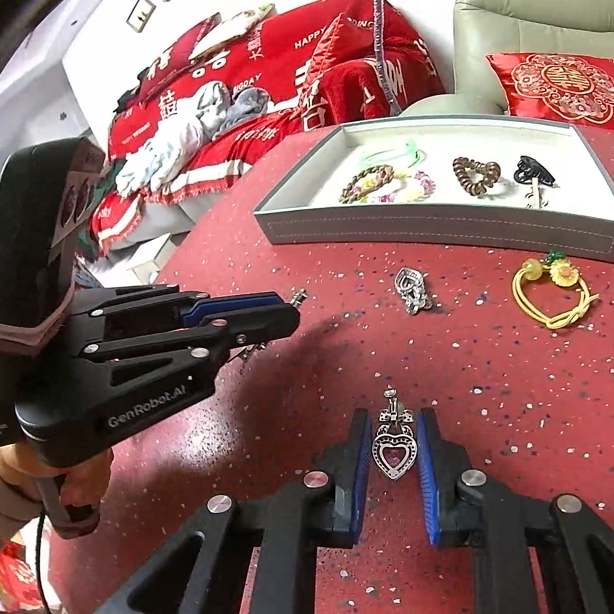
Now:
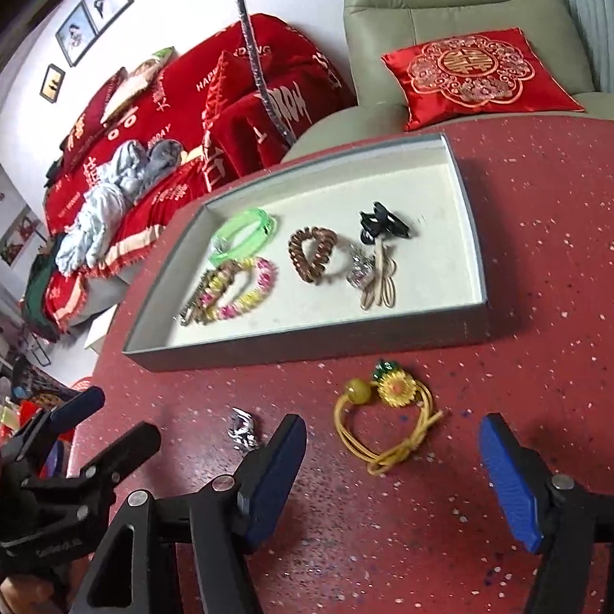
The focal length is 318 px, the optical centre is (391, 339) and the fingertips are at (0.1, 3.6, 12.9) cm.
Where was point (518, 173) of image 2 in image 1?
out of view
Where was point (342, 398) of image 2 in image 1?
[521, 271]
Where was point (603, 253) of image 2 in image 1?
out of view
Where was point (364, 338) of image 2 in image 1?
[537, 232]
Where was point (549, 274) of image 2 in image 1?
out of view
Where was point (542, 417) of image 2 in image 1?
out of view
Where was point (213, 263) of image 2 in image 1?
[363, 166]
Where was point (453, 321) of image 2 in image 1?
[607, 234]
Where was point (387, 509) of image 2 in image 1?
[559, 361]
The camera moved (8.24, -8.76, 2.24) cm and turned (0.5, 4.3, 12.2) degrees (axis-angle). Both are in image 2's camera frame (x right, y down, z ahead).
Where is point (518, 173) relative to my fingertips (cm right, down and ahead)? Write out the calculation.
Same point in image 1: out of view, so can't triangulate
Depth by eye: about 25.0 cm
Right of the camera: about 11.9 cm
Down from the camera: about -15.4 cm
From the fingertips = (right, down, depth) - fingertips = (11.9, -15.4, 25.0) - (0.1, 3.6, 12.9) = (11.8, -19.0, 12.1) cm
Would the fingertips close on that exact spot? no
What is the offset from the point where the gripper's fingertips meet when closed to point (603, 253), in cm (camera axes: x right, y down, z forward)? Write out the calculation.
Same point in image 1: out of view, so can't triangulate
Depth by eye: about 18.3 cm
Right of the camera: about 15.1 cm
Down from the camera: about -6.1 cm
From the fingertips = (right, down, depth) - fingertips = (15.1, -6.1, 18.3) - (0.1, 3.6, 12.9) = (15.0, -9.7, 5.4) cm
Would the fingertips close on that exact spot? no
